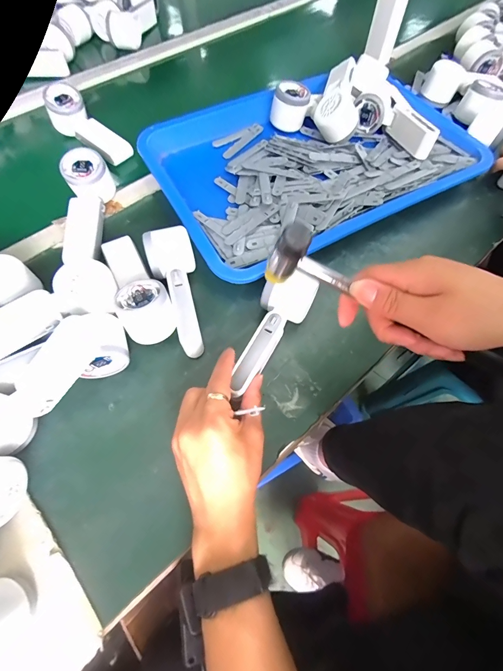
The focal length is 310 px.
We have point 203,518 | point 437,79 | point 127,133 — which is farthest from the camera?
point 127,133

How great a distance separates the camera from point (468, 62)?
60.8cm

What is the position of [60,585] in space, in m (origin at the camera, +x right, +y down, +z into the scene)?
(-0.166, 0.217, 0.273)

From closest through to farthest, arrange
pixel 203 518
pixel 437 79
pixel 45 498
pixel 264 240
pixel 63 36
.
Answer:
pixel 203 518 < pixel 45 498 < pixel 264 240 < pixel 437 79 < pixel 63 36

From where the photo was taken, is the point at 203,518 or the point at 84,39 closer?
the point at 203,518

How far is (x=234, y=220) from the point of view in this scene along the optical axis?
1.467ft

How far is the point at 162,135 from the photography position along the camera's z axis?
1.658 feet

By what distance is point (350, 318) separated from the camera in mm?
269

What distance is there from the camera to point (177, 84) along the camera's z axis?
1.331 metres

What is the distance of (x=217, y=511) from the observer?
0.256 metres

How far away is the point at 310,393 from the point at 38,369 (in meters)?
0.287

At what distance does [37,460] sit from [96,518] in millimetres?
85

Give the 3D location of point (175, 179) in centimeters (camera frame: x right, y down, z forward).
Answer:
(-12.2, -25.2, 50.8)

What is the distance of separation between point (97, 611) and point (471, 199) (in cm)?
68.5

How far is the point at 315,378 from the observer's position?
1.180 ft

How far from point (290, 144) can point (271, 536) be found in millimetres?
1004

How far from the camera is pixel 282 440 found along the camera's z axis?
12.99 inches

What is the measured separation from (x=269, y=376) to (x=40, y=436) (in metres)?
0.248

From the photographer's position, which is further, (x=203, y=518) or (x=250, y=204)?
(x=250, y=204)

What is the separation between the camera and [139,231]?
467mm

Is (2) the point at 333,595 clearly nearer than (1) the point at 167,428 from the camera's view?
No

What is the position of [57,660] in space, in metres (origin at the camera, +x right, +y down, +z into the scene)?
(-0.160, 0.267, 0.258)

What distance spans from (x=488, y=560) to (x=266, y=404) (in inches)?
8.21
